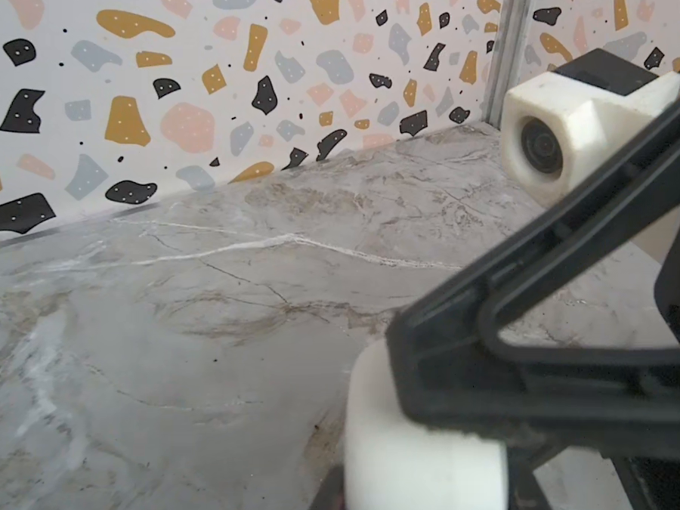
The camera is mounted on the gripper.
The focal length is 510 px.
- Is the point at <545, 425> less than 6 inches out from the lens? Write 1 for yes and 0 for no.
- 1
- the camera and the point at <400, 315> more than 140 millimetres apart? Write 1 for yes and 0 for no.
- 0
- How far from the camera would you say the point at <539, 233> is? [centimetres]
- That's 7.6 centimetres.
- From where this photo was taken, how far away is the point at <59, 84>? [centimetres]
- Estimated at 50.8 centimetres.
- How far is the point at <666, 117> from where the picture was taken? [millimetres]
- I'd say 75 millimetres.
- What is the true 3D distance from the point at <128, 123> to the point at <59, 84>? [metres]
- It's about 0.069 metres.
